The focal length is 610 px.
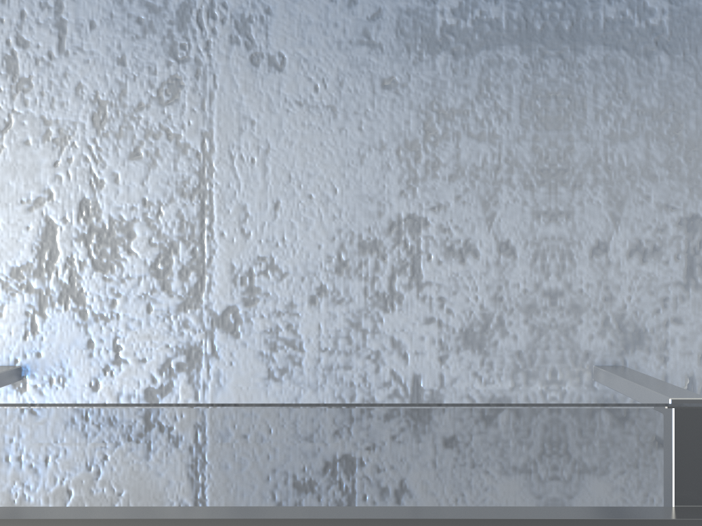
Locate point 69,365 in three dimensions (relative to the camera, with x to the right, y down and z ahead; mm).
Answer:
(-295, 107, 637)

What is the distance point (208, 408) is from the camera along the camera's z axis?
45 centimetres

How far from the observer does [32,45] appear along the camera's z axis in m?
0.64

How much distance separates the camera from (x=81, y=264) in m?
0.64

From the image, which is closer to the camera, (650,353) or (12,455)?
(12,455)

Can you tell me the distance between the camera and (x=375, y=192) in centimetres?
64

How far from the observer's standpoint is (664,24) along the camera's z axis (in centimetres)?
64

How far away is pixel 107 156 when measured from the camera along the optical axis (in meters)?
0.64

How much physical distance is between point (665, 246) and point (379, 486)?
41 cm

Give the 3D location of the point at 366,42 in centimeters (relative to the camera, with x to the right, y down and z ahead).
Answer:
(2, -23, 64)

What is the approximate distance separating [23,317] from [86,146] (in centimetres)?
19

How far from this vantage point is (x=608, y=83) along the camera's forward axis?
64 cm

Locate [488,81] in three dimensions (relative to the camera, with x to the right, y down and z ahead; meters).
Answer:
(0.14, -0.19, 0.64)

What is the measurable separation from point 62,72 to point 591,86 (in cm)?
55

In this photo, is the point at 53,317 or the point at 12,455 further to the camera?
the point at 53,317

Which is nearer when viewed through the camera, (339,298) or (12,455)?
(12,455)

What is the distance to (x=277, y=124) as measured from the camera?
637mm

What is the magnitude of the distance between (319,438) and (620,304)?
0.37 m

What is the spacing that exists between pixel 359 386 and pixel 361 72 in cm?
33

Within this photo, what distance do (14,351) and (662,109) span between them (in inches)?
28.5

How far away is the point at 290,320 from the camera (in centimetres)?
64
